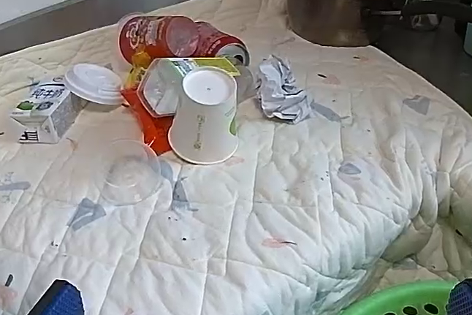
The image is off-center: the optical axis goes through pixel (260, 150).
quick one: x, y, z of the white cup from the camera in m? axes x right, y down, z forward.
-0.056, -0.023, 0.434
